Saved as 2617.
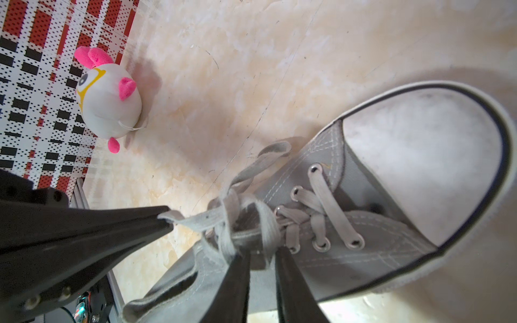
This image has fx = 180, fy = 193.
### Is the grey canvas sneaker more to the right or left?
Right

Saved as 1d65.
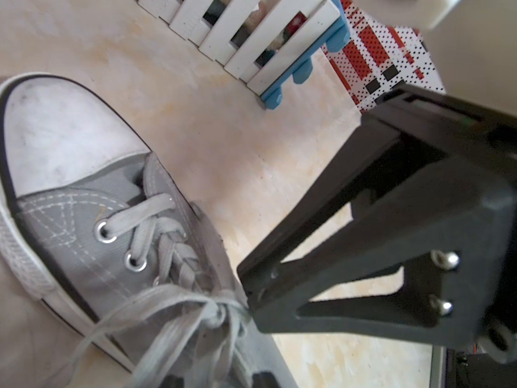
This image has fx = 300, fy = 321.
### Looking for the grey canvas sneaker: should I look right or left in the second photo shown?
Left

